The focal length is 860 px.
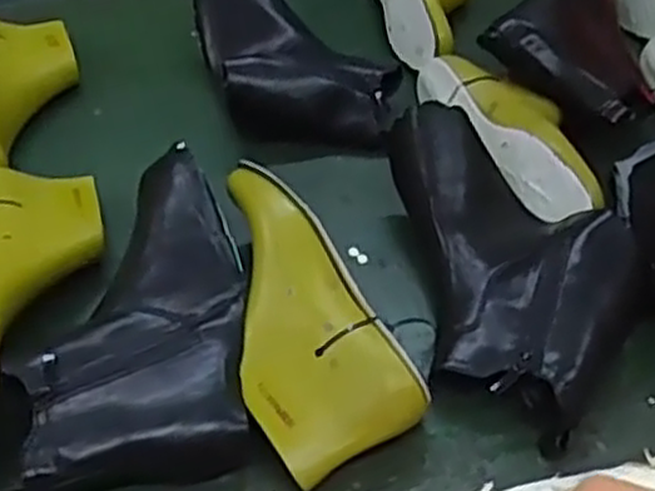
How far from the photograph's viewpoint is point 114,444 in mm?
523

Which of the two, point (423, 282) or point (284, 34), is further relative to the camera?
point (284, 34)

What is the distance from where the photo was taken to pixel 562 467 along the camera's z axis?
557 mm

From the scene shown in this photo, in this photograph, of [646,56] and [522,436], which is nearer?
[522,436]

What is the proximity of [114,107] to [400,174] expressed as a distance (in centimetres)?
31.2

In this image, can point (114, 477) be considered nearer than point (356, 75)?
Yes

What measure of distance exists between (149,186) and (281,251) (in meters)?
0.124

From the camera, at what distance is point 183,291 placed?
1.929 ft

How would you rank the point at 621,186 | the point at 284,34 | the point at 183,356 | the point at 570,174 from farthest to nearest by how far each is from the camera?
the point at 284,34 → the point at 621,186 → the point at 570,174 → the point at 183,356

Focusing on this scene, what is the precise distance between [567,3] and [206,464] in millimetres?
562

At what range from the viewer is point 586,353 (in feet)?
1.872

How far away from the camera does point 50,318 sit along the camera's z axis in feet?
2.077

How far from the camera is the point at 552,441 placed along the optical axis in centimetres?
55.7

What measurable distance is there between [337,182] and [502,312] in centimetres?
22.0

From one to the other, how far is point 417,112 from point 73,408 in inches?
13.56

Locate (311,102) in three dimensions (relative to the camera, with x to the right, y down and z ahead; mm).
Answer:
(-15, -127, 768)

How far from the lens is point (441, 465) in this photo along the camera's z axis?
56.1cm

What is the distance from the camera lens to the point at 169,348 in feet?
1.860

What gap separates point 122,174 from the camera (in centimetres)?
75.6

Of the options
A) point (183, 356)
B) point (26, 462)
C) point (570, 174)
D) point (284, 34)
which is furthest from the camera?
point (284, 34)

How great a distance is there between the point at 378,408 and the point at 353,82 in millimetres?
333

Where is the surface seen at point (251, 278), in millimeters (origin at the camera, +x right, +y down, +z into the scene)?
(-54, 23, 609)

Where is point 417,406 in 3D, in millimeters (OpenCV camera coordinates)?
(57, 101, 542)
